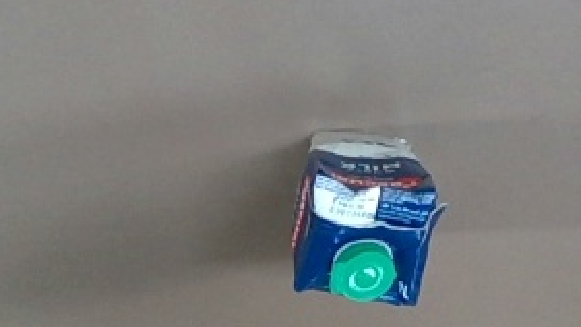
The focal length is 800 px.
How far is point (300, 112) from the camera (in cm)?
61.4
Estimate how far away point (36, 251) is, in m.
0.630
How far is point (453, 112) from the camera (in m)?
0.613
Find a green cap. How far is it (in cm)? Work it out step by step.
Location: (362, 268)
Endpoints: (331, 271), (395, 271)
Size in the image = 395 − 331 = 64 px
Real size ≈ 3.3 cm
Distance = focal length × real size ÷ size in the image = 800 × 3.3 ÷ 64 = 41.2 cm
